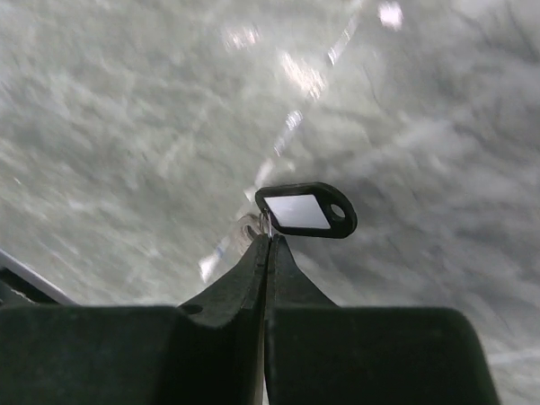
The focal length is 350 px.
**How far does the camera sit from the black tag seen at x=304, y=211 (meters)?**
0.141 m

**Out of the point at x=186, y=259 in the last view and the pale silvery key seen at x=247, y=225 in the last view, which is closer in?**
The pale silvery key seen at x=247, y=225 in the last view

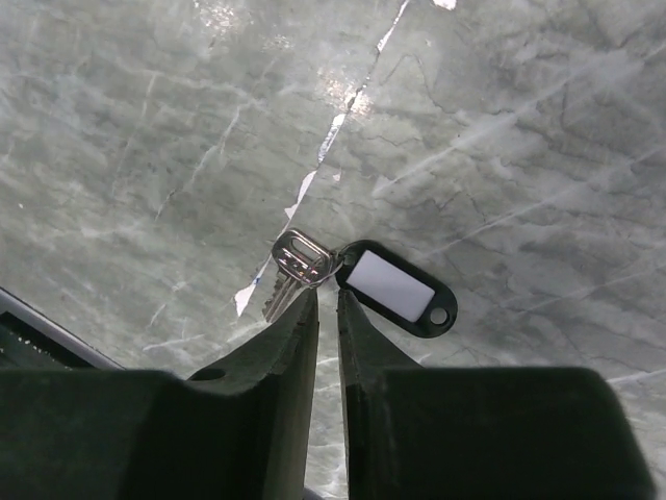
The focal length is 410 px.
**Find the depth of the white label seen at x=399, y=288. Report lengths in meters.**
0.154 m

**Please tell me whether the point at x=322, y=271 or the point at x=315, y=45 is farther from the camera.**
The point at x=322, y=271

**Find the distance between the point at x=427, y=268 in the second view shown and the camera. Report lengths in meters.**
0.148 m

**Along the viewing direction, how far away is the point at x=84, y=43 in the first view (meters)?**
0.145 m

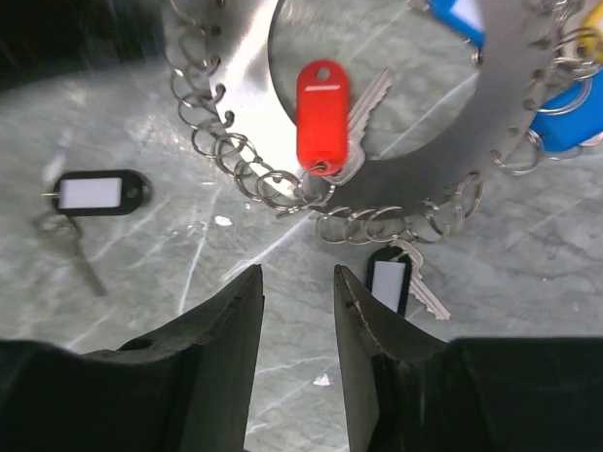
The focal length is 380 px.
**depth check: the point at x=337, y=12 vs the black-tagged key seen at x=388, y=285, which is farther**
The black-tagged key seen at x=388, y=285

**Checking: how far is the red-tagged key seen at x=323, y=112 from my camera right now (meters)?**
0.159 m

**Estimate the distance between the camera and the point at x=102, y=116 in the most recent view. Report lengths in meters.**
0.180 m

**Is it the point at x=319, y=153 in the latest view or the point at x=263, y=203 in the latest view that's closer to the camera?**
The point at x=319, y=153 in the latest view

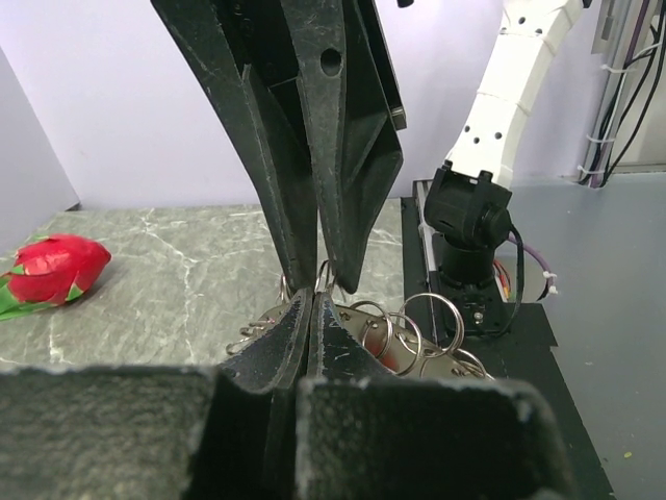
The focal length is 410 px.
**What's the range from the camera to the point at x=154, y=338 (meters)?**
0.505 m

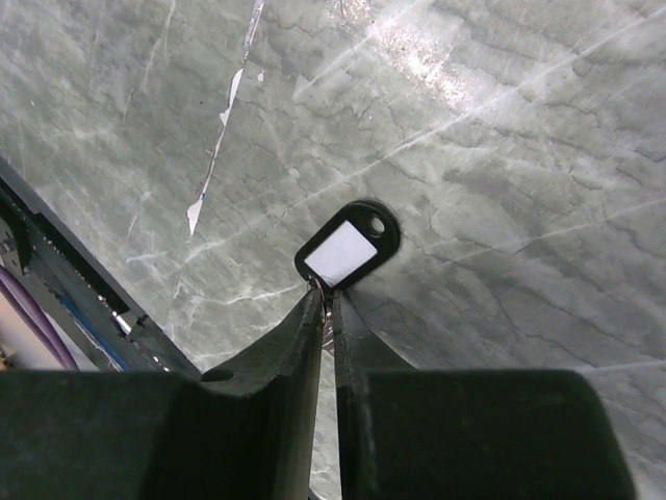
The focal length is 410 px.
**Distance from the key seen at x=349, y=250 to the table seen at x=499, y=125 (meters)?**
0.061 m

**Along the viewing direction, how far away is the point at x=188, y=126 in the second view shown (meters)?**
0.150 m

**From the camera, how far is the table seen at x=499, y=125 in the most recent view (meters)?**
0.095 m

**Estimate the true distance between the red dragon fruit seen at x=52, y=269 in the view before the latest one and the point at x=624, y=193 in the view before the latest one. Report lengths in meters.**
0.861 m

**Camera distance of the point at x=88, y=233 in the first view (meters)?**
0.211 m

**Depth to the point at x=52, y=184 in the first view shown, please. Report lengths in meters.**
0.200 m

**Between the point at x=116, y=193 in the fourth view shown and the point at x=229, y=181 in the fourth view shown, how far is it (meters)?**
0.258 m

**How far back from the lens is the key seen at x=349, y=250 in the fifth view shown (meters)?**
0.137 m

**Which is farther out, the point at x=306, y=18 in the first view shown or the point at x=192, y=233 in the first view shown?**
The point at x=192, y=233 in the first view shown

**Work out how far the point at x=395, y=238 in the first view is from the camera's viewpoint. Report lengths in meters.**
0.136 m

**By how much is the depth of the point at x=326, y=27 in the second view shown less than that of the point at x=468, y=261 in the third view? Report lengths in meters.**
0.067 m

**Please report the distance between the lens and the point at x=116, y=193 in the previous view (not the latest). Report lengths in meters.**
0.857 m

